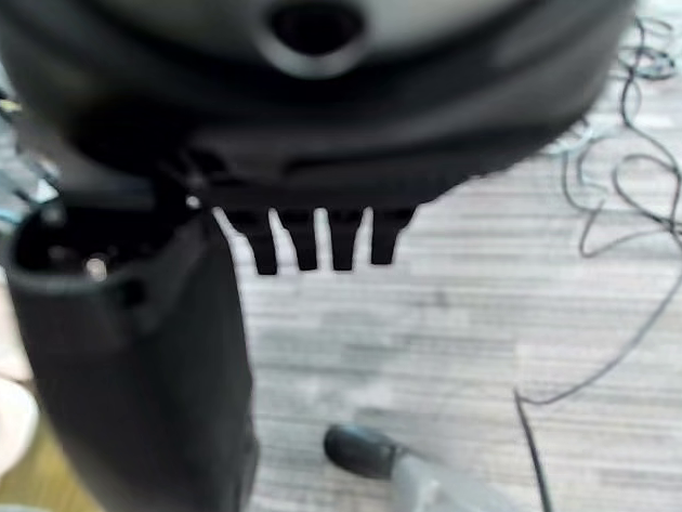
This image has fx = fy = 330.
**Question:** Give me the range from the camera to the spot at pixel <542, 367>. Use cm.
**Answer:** Depth: 52.0 centimetres.

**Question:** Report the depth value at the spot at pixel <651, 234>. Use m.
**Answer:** Somewhere near 0.592 metres.

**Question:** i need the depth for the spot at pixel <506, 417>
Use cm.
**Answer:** I'd say 49.6 centimetres.

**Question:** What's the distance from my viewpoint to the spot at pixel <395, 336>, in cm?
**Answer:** I'd estimate 57.5 centimetres.

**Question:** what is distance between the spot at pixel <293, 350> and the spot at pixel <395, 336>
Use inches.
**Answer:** 7.4 inches or so.

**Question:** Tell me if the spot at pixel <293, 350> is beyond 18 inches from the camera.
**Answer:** Yes.

